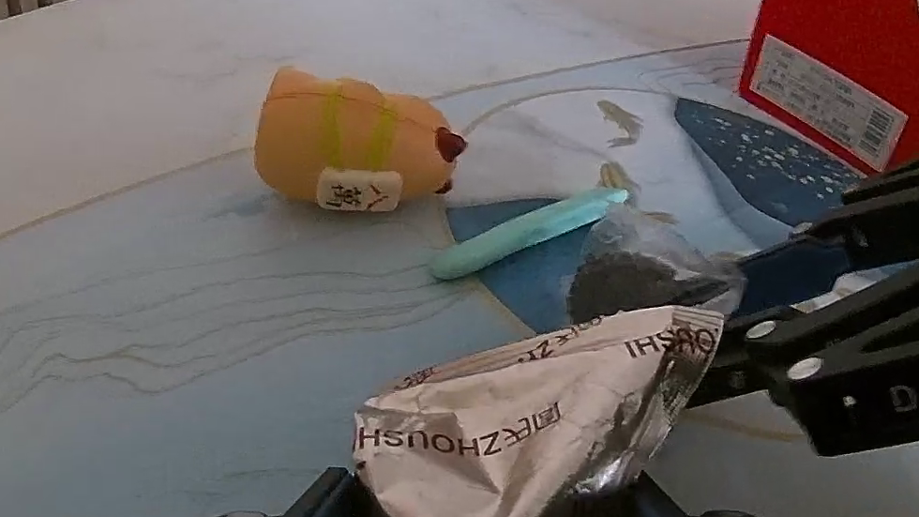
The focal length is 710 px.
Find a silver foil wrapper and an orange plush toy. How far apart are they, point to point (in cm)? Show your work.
Silver foil wrapper: pixel (493, 462), depth ≈ 13.0 cm
Orange plush toy: pixel (338, 144), depth ≈ 23.7 cm
Difference in the image plane ≈ 10.1 cm
Depth difference = 23.7 − 13.0 = 10.7 cm
Straight-line distance = √(difference in the image plane² + depth difference²) = √(10.1² + 10.7²) = 14.7 cm
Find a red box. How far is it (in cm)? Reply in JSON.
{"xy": [884, 55], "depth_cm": 31.8}
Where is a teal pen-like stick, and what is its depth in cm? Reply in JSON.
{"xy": [550, 220], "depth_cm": 26.5}
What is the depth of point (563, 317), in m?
0.237
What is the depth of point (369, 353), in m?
0.215
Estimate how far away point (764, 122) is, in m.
0.384
